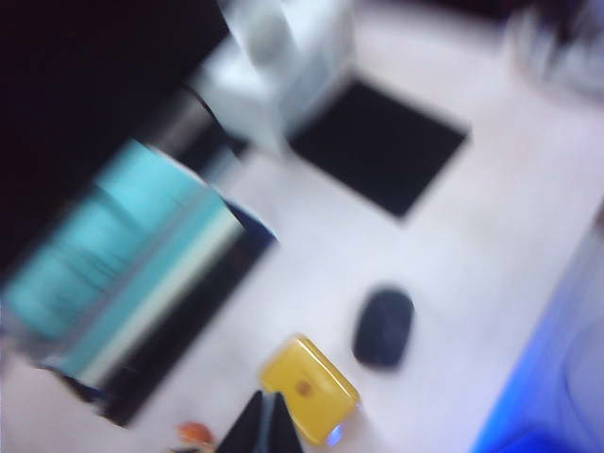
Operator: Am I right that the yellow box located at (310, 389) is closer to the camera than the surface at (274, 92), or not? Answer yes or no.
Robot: Yes.
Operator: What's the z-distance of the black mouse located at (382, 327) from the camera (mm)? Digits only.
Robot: 501
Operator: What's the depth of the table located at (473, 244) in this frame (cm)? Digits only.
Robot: 54.5
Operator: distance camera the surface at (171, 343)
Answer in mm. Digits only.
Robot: 513
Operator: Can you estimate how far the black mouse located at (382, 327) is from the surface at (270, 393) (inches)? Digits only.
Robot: 6.9
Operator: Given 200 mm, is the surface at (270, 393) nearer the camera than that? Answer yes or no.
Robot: No.
